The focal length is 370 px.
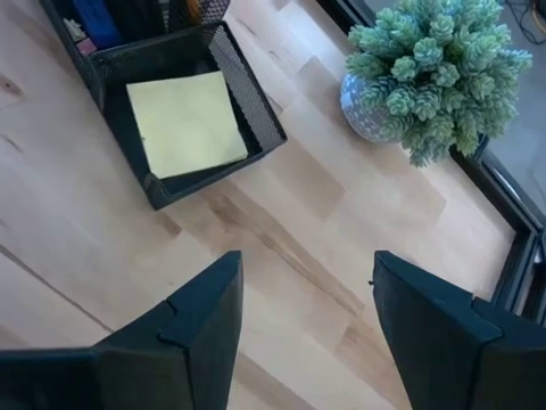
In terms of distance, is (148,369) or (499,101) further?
(499,101)

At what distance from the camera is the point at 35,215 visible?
25.2 centimetres

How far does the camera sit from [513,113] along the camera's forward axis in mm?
294

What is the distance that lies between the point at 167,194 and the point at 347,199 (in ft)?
0.576

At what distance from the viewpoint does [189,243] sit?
29.2 centimetres

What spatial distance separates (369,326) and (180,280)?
183 millimetres

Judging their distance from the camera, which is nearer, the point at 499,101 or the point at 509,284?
the point at 499,101

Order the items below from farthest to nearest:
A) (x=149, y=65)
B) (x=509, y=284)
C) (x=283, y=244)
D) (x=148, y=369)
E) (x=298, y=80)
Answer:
(x=509, y=284), (x=298, y=80), (x=283, y=244), (x=149, y=65), (x=148, y=369)

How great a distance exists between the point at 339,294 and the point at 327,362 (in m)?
0.060

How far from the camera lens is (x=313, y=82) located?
14.57 inches

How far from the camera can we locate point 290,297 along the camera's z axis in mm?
321

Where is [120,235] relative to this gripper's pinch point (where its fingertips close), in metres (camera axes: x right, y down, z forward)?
(-0.124, 0.004, 0.163)

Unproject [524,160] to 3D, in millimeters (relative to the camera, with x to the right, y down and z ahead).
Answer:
(1377, -246, 1977)

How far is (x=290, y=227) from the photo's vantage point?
33.2 centimetres

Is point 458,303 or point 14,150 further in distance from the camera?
point 14,150

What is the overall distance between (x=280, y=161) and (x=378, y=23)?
140mm

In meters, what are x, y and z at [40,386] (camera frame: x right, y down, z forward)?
(-0.022, 0.017, 0.035)

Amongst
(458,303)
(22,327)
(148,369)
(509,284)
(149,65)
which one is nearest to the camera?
(148,369)

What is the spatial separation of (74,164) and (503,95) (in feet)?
1.096

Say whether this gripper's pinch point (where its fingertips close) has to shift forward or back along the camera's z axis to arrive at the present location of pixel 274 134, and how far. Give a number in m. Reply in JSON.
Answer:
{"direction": "forward", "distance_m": 0.194}

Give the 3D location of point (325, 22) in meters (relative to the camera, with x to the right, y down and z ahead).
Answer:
(0.056, -0.194, 0.391)

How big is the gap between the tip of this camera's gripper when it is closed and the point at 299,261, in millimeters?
224

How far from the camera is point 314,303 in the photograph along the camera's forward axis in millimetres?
329

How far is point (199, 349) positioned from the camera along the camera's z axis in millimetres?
62

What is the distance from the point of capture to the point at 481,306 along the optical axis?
72 mm

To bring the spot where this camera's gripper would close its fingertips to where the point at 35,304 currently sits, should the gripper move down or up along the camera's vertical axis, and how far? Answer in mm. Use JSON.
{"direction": "down", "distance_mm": 47}

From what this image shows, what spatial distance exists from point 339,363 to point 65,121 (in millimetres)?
298
